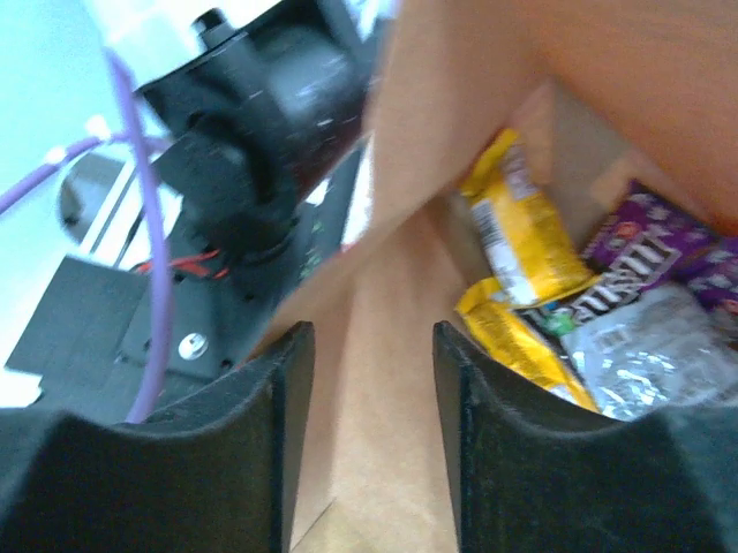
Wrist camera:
Which one's nearer, the silver foil pack at 646,358 or point 322,128? Answer: point 322,128
Can you tell how far the purple candy packet at 652,247 is from the camera? Answer: 28.4 centimetres
Report the point-to-point distance between the silver foil pack at 646,358 and the purple candy packet at 652,247. Answer: 7.0 centimetres
How far back from the lens is point 525,119? Answer: 29.6 centimetres
What is the distance between the camera and point 238,301? Answer: 25.7 centimetres
